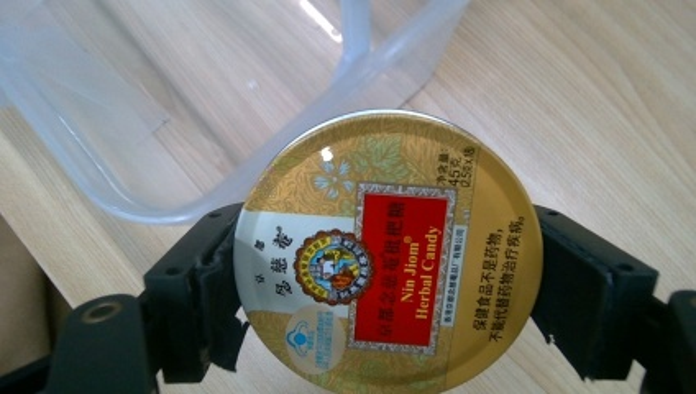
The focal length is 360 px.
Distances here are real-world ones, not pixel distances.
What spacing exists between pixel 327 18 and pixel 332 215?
20.6cm

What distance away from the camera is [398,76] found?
227mm

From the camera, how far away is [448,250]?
0.220 ft

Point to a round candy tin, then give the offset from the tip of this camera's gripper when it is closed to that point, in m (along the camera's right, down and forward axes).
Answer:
(386, 250), offset (-0.001, 0.004, -0.045)

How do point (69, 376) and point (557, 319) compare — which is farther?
point (557, 319)

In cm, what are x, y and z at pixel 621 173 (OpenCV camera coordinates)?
(16.8, -1.5, 21.8)

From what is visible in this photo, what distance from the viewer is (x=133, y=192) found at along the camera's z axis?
21.8 cm

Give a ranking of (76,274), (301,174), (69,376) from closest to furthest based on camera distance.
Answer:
(69,376)
(301,174)
(76,274)

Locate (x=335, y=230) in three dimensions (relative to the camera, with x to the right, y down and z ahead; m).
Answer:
(-0.002, 0.006, 0.068)

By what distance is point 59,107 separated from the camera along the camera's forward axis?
0.228m

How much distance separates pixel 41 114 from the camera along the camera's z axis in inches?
8.97

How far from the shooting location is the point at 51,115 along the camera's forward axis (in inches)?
8.95

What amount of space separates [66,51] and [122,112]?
60 millimetres

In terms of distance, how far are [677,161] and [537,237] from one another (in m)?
0.228

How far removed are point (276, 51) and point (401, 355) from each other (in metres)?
0.211

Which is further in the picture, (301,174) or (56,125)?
(56,125)

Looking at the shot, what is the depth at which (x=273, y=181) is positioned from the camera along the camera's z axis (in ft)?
0.222

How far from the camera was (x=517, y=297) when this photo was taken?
69 mm
